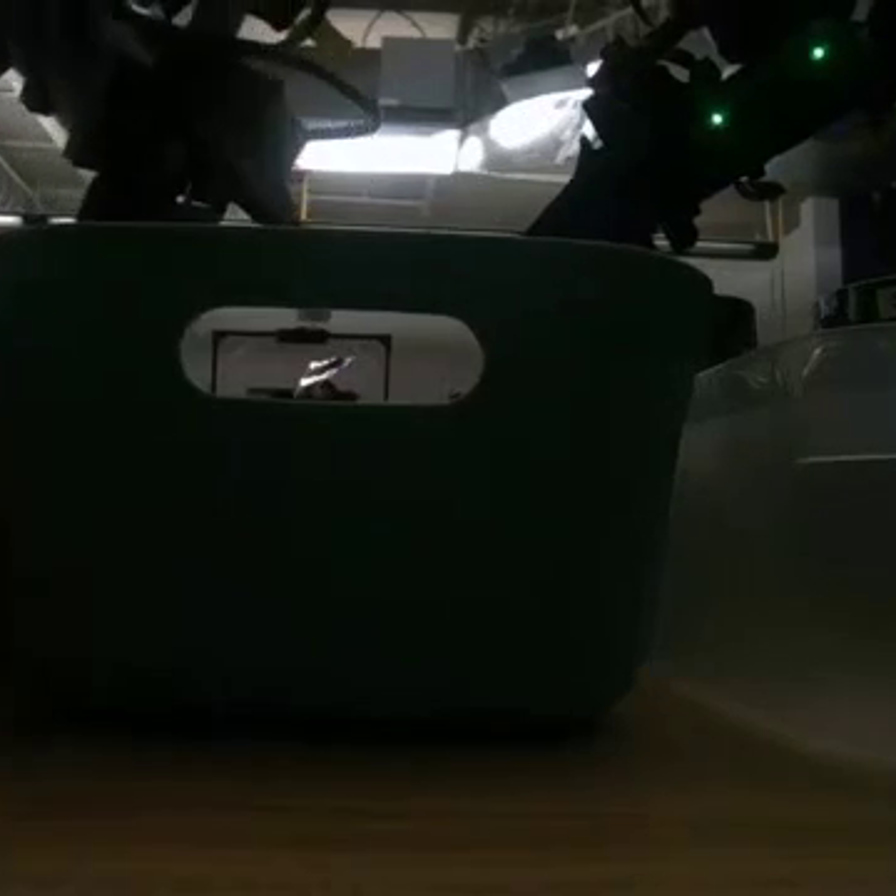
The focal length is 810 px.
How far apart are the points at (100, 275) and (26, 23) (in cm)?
10.6
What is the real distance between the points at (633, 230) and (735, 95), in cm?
10.3
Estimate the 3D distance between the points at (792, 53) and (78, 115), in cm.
38.5
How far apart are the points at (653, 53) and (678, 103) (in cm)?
3.2
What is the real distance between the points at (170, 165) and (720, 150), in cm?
32.2
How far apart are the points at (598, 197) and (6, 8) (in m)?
0.333
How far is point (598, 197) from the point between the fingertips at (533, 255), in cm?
6.6
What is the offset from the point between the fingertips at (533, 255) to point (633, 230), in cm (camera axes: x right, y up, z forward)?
6.6, 1.6, -0.5
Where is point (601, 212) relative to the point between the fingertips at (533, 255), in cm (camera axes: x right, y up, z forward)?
2.8, 1.1, -6.3
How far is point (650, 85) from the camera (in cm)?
48.6
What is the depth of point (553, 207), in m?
0.512
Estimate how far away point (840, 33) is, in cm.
44.3
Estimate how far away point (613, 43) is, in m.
0.487
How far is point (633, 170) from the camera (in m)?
0.431
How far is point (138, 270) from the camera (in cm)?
39.1
